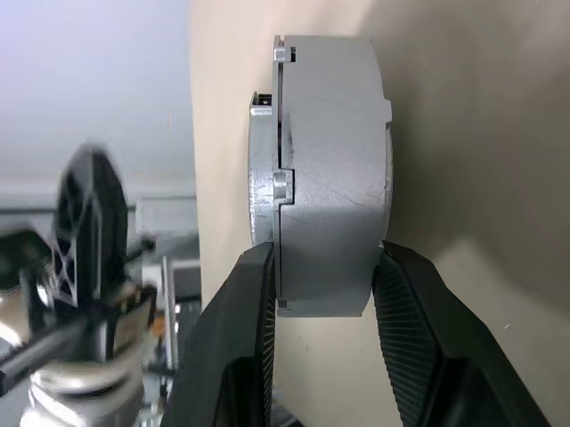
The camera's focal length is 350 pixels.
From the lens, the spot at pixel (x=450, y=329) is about 62 mm away.
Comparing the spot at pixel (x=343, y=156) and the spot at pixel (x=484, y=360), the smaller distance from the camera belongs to the spot at pixel (x=484, y=360).
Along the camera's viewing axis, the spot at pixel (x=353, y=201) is 82 mm out.
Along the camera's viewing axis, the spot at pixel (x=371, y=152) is 82 mm out.
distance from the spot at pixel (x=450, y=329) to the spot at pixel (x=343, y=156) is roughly 43 mm
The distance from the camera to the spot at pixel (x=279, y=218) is 85 mm.
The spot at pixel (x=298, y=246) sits 87 mm from the camera.
